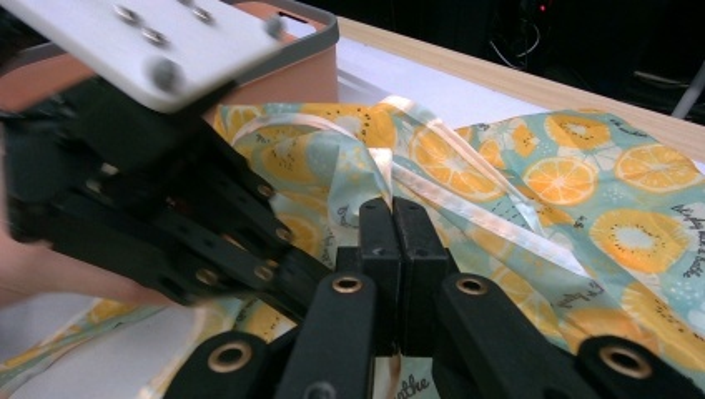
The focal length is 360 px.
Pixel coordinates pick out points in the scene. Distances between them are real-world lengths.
The straight-line distance between the spot at pixel <423, 245> and the spot at pixel <220, 192> is 8.4 centimetres.
Looking at the spot at pixel <596, 118> and the spot at pixel <220, 192>, the camera sits closer to the spot at pixel <220, 192>.
From the lens, the spot at pixel <670, 73> is about 148.2 centimetres away.
